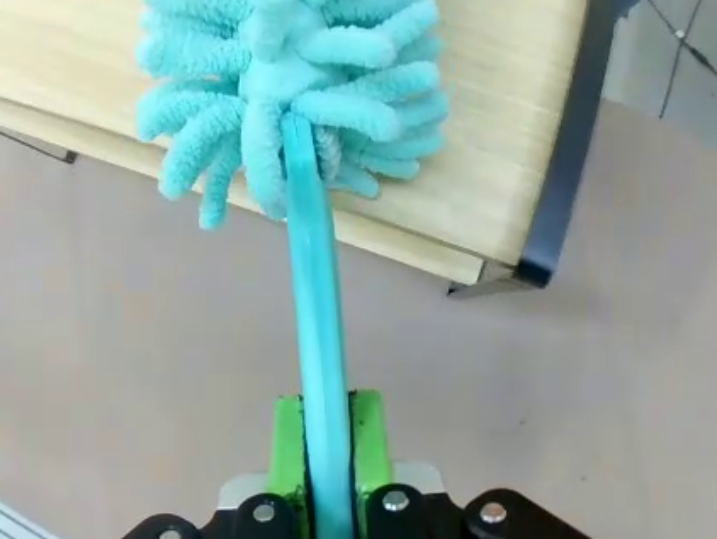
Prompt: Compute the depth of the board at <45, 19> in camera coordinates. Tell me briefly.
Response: About 0.215 m from the camera.

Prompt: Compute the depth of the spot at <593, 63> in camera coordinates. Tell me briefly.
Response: About 0.190 m from the camera.

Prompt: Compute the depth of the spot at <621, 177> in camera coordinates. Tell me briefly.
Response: About 0.521 m from the camera.

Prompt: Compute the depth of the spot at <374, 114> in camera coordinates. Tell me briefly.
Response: About 0.127 m from the camera.

